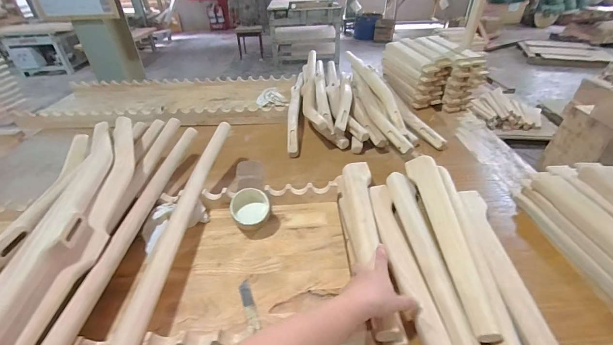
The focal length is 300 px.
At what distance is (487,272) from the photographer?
0.500 metres

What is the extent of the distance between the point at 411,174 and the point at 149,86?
128.5cm

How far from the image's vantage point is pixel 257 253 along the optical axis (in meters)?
0.598

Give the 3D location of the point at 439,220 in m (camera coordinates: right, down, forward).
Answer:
(0.264, 0.096, 0.587)

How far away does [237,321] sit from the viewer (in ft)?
1.586

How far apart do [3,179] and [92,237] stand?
24.41 inches

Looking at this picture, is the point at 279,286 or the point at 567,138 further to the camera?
the point at 567,138

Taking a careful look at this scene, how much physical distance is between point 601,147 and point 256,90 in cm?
192.0

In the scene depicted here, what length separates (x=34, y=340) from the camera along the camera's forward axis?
1.306ft

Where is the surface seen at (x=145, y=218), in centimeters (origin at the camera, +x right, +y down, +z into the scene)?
(-34.6, 10.0, 63.7)

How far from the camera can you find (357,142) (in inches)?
35.13

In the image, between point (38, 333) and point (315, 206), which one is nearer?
point (38, 333)

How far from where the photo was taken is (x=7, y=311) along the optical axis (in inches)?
14.76

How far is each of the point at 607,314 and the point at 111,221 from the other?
873mm

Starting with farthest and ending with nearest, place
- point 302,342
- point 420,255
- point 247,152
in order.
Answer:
point 247,152 > point 420,255 > point 302,342

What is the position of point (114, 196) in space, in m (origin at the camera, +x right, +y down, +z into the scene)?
(-0.395, 0.050, 0.609)

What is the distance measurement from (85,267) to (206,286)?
0.643 ft

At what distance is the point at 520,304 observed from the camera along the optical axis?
18.01 inches

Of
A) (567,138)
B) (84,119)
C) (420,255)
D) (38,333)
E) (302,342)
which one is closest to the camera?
(302,342)

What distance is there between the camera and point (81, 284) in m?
0.473

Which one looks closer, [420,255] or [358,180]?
[420,255]

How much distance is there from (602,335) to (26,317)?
0.819 metres

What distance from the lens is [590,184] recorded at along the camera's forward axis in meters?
0.593
